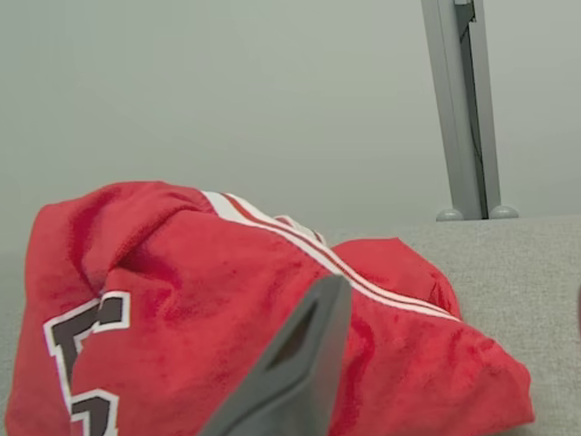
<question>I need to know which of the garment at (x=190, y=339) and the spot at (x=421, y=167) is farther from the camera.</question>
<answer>It would be the spot at (x=421, y=167).</answer>
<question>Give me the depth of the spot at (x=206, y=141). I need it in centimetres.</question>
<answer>About 81.4 cm from the camera.</answer>
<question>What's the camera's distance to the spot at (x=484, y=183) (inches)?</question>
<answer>The depth is 27.1 in.</answer>
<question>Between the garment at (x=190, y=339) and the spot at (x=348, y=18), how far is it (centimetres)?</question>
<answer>That's roughly 54.6 cm.</answer>
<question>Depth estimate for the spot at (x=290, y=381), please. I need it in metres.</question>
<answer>That's 0.081 m.</answer>
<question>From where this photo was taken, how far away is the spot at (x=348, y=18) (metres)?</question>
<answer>Estimated at 0.667 m.</answer>
